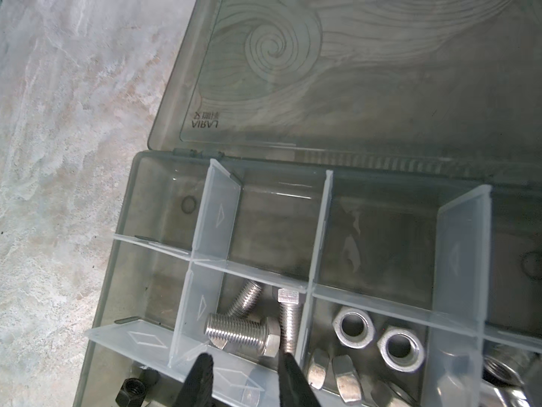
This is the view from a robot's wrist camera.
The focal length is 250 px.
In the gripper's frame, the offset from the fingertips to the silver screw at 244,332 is 3 mm right, 54 mm down and 62 mm forward.
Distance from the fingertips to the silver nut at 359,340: 103 mm.
